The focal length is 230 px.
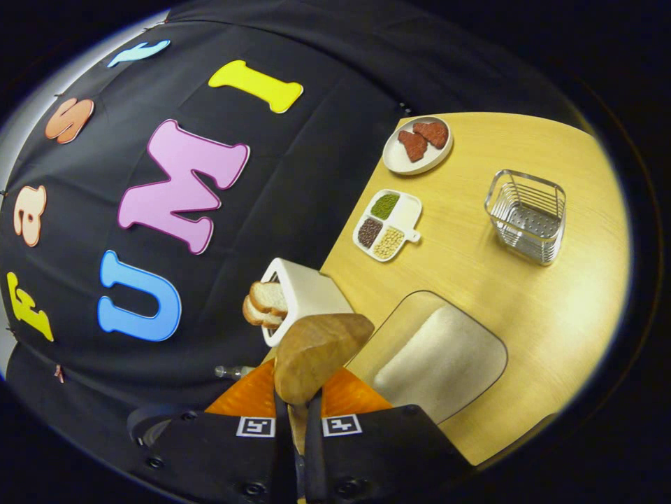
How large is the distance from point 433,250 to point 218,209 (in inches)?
20.81

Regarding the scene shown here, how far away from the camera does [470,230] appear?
32.7 centimetres

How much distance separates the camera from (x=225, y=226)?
0.555m

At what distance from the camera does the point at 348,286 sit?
1.719 feet

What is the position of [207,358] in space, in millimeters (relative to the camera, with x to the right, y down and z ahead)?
(-433, 427, 608)

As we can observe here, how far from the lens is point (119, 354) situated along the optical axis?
0.441 metres

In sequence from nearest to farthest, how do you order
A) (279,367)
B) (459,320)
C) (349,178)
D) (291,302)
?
1. (279,367)
2. (459,320)
3. (291,302)
4. (349,178)

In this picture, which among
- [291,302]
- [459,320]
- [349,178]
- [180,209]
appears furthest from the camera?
[349,178]

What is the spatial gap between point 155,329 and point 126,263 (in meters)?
0.262

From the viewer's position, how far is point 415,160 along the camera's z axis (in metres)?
0.469

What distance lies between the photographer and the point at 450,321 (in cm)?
29.3

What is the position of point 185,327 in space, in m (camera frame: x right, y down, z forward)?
(-0.464, 0.273, 0.554)

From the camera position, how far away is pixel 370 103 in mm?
659

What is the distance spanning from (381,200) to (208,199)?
1.467 feet

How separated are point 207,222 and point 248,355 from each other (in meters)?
0.540

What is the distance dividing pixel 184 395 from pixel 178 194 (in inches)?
35.30

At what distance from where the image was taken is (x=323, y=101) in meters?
0.580

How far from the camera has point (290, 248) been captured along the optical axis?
660 millimetres

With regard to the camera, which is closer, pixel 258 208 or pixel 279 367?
pixel 279 367

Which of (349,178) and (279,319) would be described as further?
(349,178)

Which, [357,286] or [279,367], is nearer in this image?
[279,367]

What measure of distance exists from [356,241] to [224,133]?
0.490m

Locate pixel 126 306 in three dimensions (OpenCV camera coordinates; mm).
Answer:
(-634, 191, 442)
